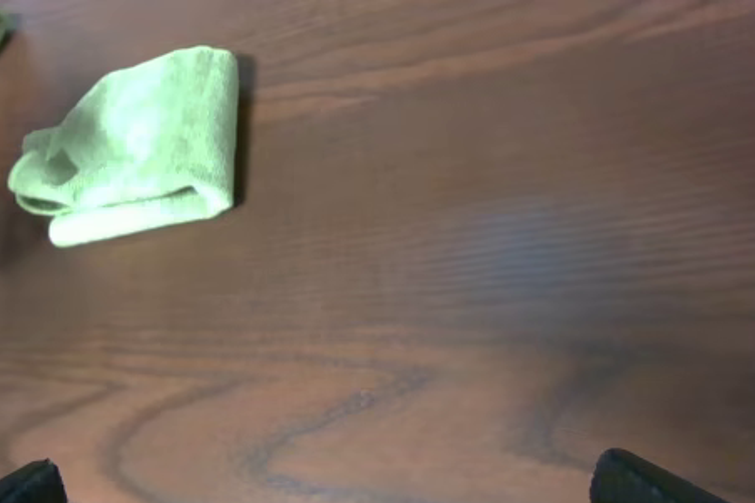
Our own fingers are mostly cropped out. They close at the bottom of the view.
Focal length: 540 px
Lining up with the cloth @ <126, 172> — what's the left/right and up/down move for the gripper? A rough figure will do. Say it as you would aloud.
Left by one hundred twenty-three millimetres and up by one millimetre
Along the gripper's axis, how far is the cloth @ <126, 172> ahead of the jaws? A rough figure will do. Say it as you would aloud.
Two hundred seventy-five millimetres
